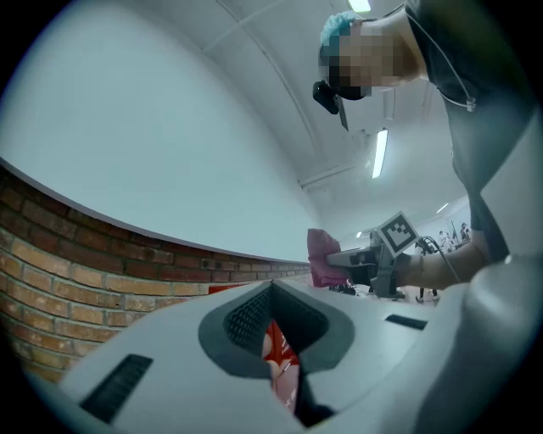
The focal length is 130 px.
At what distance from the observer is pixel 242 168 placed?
2.528ft

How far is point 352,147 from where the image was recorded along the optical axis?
6.570ft

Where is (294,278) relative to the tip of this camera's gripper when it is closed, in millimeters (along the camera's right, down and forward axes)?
(249, 646, 1241)

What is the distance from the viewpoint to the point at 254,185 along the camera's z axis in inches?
33.55

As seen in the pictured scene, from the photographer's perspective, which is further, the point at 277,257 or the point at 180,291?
the point at 277,257

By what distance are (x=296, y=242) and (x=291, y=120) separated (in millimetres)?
1659

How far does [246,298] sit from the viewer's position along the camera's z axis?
3.07 inches

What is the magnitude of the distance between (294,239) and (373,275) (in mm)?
1102

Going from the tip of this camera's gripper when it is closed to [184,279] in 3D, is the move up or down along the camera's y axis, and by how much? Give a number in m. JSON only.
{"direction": "down", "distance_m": 0.200}

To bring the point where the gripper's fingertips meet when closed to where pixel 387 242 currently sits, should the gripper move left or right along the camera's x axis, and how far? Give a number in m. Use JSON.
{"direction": "right", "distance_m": 0.200}

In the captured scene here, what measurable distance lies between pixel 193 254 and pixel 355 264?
1.913 feet

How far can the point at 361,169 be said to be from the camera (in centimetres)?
211.0

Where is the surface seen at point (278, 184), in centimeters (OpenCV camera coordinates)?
(6.9, -33.6, 129.9)

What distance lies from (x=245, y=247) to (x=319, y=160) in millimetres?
2247

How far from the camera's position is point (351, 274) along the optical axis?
0.24 metres

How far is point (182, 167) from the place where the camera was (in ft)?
1.33

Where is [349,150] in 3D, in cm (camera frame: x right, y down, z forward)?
(147.8, -126.1, 205.3)

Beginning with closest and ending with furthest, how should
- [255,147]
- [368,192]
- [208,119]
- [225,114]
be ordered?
[208,119]
[225,114]
[255,147]
[368,192]

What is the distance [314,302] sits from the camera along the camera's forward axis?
7.0cm

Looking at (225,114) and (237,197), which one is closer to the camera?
(237,197)

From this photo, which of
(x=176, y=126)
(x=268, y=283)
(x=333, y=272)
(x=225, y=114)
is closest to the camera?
(x=268, y=283)

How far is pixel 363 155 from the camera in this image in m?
2.11

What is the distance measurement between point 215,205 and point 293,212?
1115mm

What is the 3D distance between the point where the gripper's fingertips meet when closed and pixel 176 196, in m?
0.43

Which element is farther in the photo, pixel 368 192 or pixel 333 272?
pixel 368 192

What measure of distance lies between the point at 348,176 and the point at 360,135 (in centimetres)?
83.3

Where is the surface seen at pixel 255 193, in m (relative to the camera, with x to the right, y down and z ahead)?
(-0.108, -0.154, 0.842)
